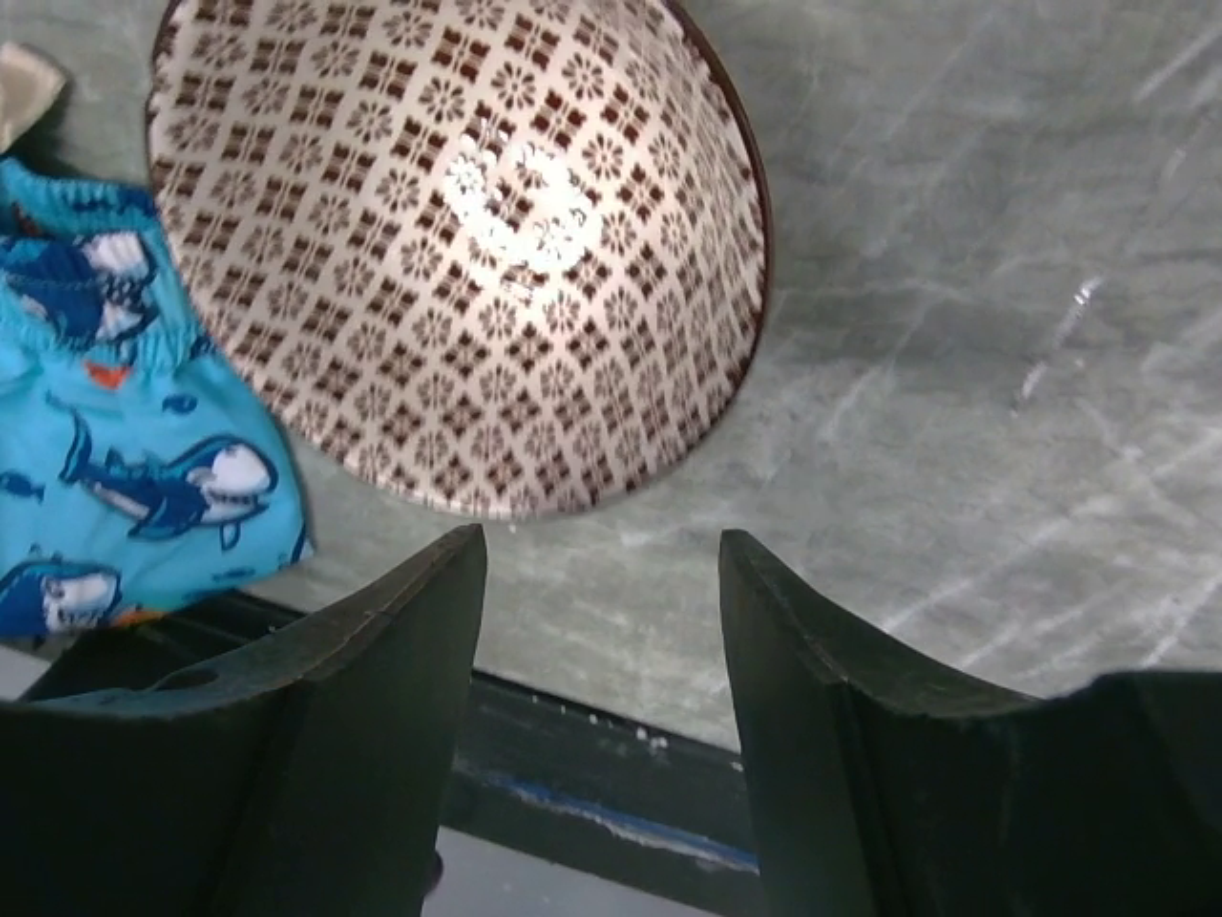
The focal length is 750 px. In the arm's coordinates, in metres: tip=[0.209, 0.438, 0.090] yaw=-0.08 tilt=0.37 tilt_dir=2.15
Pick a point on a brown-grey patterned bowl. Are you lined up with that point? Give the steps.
Brown-grey patterned bowl: at (461, 251)
Going straight down, the gripper lands at: (615, 509)
Gap right in the picture ≈ -0.051 m
Gap up in the picture ≈ 0.037 m
Picture right, in the arm's axes = (cos(yaw), sin(yaw)) = (cos(-0.08), sin(-0.08)) = (0.997, -0.080)
Picture up, in the arm's axes = (-sin(yaw), cos(yaw)) = (0.080, 0.997)
Move = gap right · picture right + gap up · picture up = -0.051 · (0.997, -0.080) + 0.037 · (0.080, 0.997) = (-0.048, 0.041) m
Target = tip + move = (0.209, 0.438) + (-0.048, 0.041) = (0.161, 0.479) m
Distance to move = √((-0.048)² + 0.041²) = 0.063 m
Lined up (within 0.02 m)? 0.063 ≥ 0.02, so no
